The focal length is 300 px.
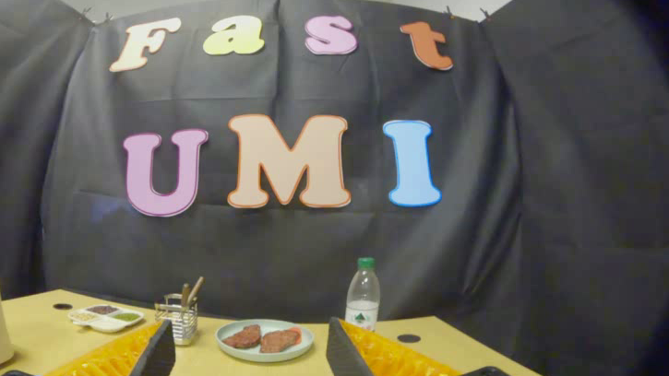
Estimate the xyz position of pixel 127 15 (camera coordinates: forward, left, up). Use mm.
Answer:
(1017, 942, 1056)

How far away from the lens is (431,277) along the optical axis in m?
0.86

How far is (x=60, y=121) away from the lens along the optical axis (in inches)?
31.59

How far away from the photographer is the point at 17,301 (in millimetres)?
409

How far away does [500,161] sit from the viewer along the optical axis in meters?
0.98

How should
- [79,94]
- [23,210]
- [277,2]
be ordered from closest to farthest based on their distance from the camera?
[23,210] → [79,94] → [277,2]

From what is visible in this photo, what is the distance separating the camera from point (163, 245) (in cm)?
80.2

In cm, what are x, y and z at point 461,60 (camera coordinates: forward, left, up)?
(108.5, -56.9, 60.5)

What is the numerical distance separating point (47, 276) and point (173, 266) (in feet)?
1.76

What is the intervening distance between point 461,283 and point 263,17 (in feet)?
4.42

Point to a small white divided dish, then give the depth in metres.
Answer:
[106,318], 0.495 metres

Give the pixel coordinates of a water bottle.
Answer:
[363, 296]

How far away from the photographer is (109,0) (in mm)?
932

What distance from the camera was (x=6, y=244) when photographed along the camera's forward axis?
51.4cm

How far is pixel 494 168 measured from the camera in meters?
0.97

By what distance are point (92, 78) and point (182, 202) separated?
77.8 cm

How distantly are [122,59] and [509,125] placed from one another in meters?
1.58

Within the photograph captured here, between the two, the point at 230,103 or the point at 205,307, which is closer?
the point at 205,307

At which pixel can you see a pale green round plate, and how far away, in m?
(261, 353), 0.476 m

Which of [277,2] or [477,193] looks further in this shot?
[277,2]

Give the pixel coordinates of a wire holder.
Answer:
(182,318)
